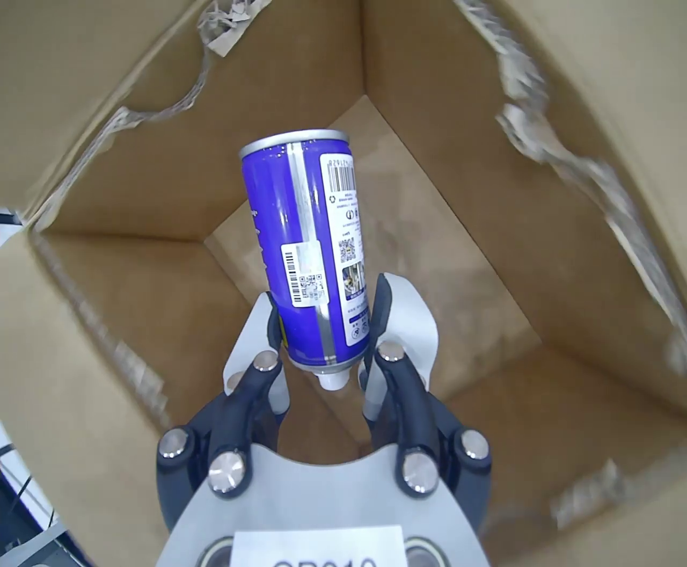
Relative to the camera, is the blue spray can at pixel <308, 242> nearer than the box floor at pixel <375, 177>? Yes.
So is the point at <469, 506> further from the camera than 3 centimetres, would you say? Yes.
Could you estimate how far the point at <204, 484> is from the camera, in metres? About 0.063 metres.
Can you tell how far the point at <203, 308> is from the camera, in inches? About 8.6 inches.
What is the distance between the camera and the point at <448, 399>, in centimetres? About 26.5 centimetres.
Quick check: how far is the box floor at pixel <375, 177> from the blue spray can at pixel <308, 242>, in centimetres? About 18.0 centimetres.
